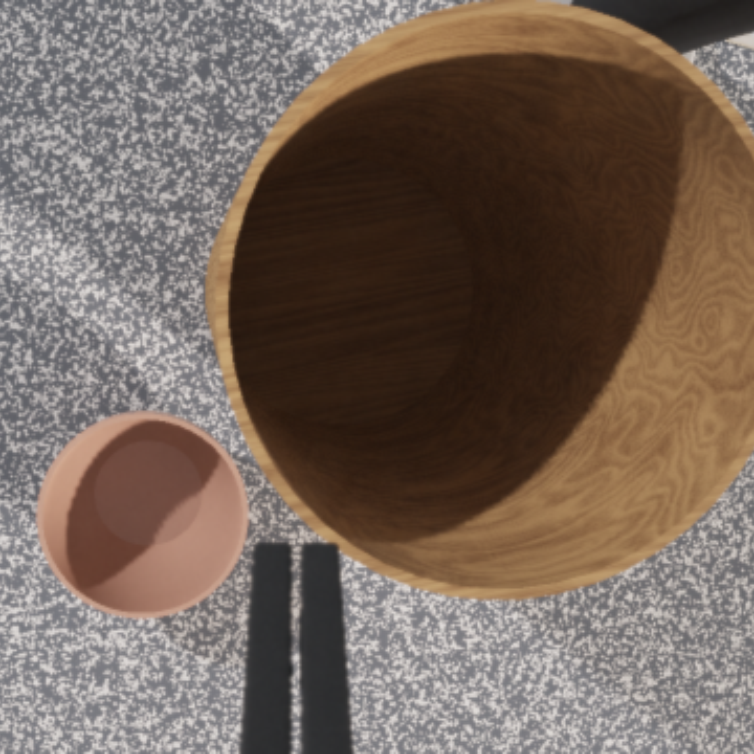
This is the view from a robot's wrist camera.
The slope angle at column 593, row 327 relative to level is 90 deg.
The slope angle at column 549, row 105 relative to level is 90 deg.
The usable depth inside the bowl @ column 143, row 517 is 44mm.
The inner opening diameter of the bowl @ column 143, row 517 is 85mm.
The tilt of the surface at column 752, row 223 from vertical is 0 deg.
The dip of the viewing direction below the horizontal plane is 77 deg.
